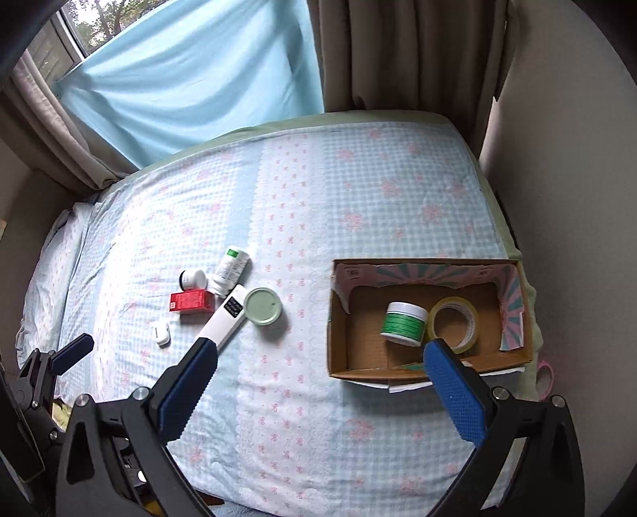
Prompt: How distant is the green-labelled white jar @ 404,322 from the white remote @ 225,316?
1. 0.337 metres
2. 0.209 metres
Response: 1. 0.337 metres

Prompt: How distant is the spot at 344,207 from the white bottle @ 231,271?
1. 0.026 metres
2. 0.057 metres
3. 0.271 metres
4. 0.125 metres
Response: 3. 0.271 metres

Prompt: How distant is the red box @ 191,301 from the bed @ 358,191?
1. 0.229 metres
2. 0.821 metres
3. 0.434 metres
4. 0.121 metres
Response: 3. 0.434 metres

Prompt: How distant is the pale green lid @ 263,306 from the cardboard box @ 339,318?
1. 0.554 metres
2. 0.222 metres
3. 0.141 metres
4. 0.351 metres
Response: 3. 0.141 metres

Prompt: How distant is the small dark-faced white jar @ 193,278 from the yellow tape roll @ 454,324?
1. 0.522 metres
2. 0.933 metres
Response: 1. 0.522 metres

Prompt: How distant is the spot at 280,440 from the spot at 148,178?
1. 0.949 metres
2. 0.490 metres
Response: 1. 0.949 metres

